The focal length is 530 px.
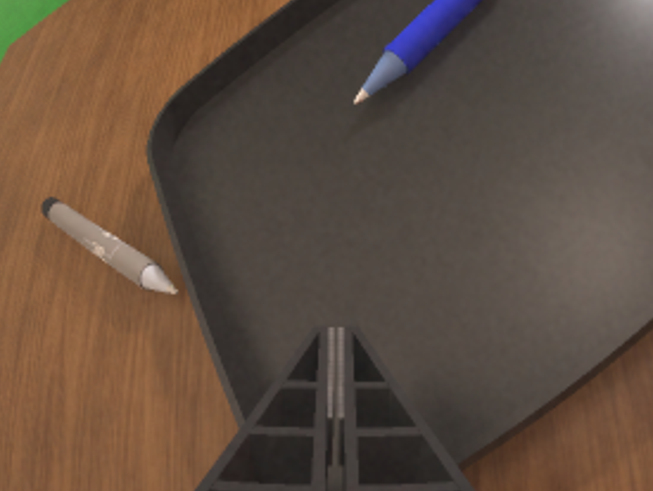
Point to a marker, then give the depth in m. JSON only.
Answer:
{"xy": [433, 24], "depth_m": 0.199}

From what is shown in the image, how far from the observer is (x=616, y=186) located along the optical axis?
0.498 ft

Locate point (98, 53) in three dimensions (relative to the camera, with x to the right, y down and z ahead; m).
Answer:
(-0.181, -0.149, 0.372)

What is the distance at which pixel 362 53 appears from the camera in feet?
0.749

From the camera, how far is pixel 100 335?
23.7 centimetres

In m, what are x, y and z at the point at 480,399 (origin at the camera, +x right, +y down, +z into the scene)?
(0.045, 0.046, 0.147)

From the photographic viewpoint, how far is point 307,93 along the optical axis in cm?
23.3

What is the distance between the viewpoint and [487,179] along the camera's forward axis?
0.175 metres

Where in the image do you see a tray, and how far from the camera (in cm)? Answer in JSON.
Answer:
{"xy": [502, 145], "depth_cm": 17.7}

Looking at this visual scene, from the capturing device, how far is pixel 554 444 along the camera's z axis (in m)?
0.135

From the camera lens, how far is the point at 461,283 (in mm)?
165

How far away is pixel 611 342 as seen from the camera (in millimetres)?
122
